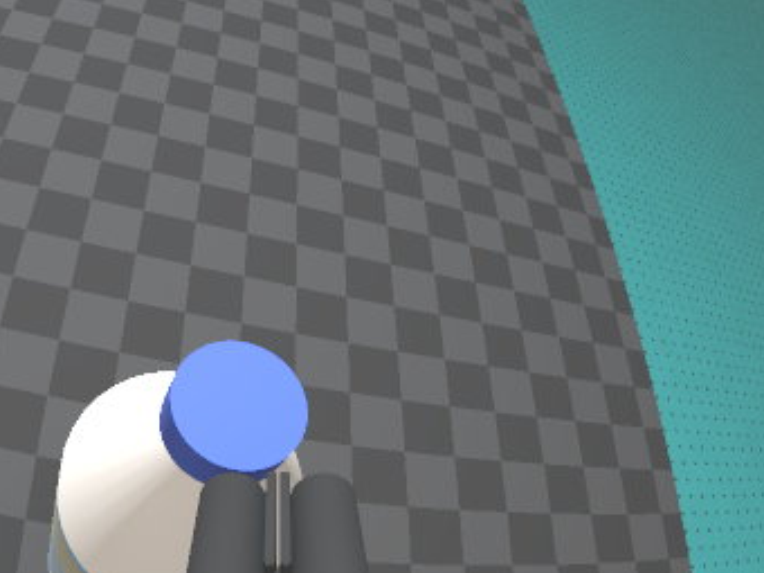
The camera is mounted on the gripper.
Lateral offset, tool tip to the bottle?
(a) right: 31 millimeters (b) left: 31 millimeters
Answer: (b) left: 31 millimeters
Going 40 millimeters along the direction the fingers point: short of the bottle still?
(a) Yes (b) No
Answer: (b) No
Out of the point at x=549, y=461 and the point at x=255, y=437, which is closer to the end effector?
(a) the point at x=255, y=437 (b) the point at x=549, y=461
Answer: (a) the point at x=255, y=437
